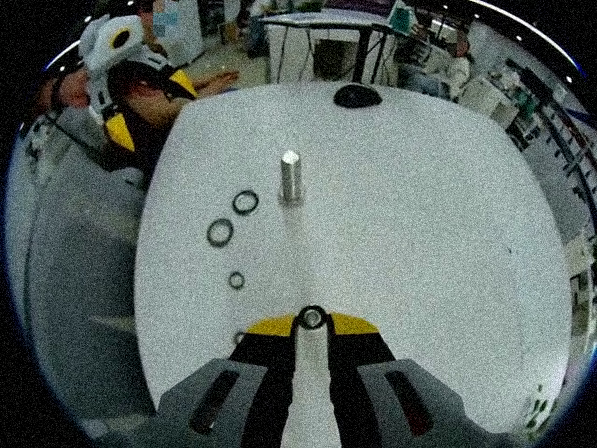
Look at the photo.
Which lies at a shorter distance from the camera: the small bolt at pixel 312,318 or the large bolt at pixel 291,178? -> small bolt
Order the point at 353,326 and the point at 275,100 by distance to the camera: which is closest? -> point at 353,326
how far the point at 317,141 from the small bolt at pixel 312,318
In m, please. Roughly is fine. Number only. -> 0.25
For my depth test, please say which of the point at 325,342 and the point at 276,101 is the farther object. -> point at 276,101
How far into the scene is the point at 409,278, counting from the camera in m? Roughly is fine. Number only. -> 0.20
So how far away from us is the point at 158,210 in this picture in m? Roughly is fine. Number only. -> 0.22
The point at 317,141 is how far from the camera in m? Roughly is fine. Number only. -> 0.28
